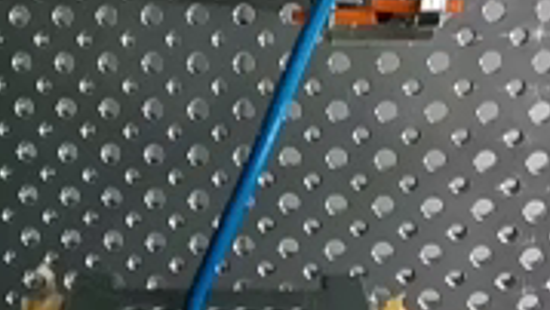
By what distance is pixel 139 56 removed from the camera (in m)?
0.398

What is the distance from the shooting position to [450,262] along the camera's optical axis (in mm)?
394

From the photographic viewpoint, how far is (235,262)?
40.6 cm

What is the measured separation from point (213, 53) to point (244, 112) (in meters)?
0.028

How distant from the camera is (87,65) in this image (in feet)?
1.318

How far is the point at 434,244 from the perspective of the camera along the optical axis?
0.394 m

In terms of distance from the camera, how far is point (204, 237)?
0.406 m

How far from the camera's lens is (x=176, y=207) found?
406 millimetres

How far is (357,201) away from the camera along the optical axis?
395 mm

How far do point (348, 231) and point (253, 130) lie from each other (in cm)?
6.0

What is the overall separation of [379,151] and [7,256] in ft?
0.580

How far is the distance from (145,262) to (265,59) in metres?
0.106

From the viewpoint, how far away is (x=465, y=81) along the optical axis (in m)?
0.382

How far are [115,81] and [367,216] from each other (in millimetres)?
124

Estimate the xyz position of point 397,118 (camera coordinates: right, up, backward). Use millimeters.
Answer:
(50, 15, -388)

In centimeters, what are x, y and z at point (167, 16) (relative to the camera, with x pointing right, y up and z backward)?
(-4.6, 5.9, -39.4)

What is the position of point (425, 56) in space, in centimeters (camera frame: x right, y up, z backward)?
(6.1, 4.0, -38.3)

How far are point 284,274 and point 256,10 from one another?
11.4 cm
